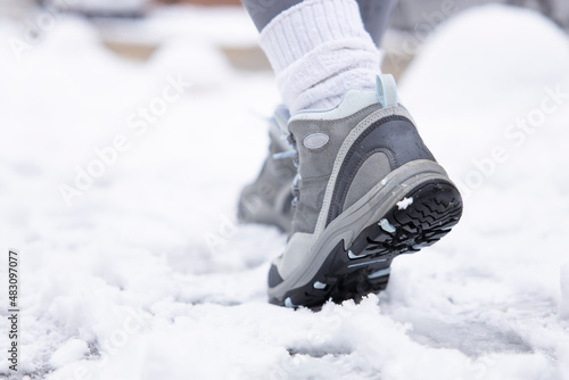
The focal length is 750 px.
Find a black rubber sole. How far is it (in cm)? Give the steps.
Position in the image: (381, 248)
Edges: (283, 305), (459, 193)
Span in pixels = √((459 − 283)² + (305 − 193)²) = 209 px
Real span ≈ 18.5 cm
Depth = focal length × real span / span in pixels = 750 × 18.5 / 209 = 66.4 cm
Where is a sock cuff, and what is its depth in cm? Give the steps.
Position in the image: (329, 73)
Edges: (281, 93), (378, 52)
Span in pixels = √((378 − 281)² + (93 − 52)²) = 105 px
Real span ≈ 10.1 cm
Depth = focal length × real span / span in pixels = 750 × 10.1 / 105 = 72.1 cm
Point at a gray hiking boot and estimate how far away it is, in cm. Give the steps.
Position in the image: (360, 198)
Edges: (316, 305), (394, 82)
Span in pixels = √((394 − 316)² + (305 − 82)²) = 236 px
Real span ≈ 21.8 cm
Depth = focal length × real span / span in pixels = 750 × 21.8 / 236 = 69.3 cm
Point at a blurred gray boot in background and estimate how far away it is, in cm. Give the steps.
Position in the image: (272, 181)
Edges: (264, 223), (286, 108)
Span in pixels = √((286 − 264)² + (223 − 108)²) = 117 px
Real span ≈ 16.4 cm
Depth = focal length × real span / span in pixels = 750 × 16.4 / 117 = 105.1 cm
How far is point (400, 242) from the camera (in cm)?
66.5
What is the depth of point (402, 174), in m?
0.652
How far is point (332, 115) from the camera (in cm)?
70.2
